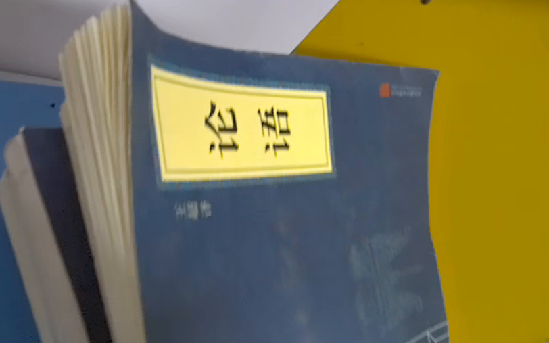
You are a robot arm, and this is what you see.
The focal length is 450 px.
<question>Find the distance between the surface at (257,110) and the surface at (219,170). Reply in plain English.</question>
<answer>The straight-line distance between the surface at (257,110) and the surface at (219,170) is 0.029 m.</answer>
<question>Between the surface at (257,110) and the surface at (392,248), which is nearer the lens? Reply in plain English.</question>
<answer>Between the surface at (392,248) and the surface at (257,110), the lens is nearest to the surface at (257,110).</answer>
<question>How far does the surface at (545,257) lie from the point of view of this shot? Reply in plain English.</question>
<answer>The depth of the surface at (545,257) is 0.222 m.</answer>
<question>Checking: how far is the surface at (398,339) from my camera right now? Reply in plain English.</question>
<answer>The estimated depth of the surface at (398,339) from the camera is 0.212 m.</answer>
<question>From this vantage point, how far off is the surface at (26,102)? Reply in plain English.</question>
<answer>Along the camera's viewing axis, the surface at (26,102) is 0.215 m out.</answer>
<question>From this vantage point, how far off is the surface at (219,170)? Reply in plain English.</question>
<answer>The surface at (219,170) appears at a camera distance of 0.146 m.</answer>
